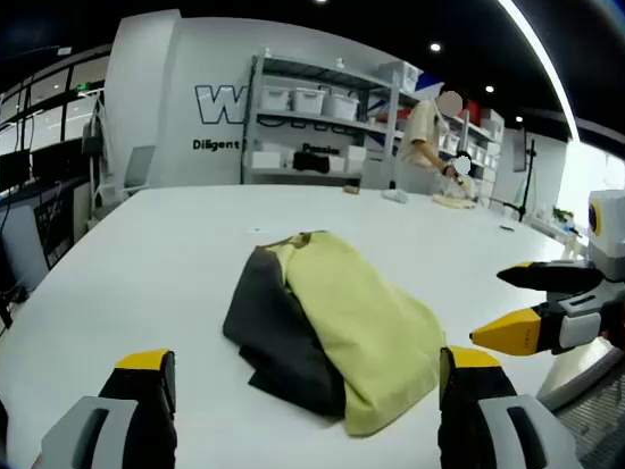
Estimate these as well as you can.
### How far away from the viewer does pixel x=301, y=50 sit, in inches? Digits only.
90.8

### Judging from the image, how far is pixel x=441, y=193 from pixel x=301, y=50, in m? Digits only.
2.322

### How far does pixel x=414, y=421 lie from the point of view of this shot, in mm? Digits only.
158

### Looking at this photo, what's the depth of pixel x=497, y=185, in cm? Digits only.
383.2

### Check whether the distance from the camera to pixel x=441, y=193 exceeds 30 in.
Yep.

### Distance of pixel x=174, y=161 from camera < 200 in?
Yep.

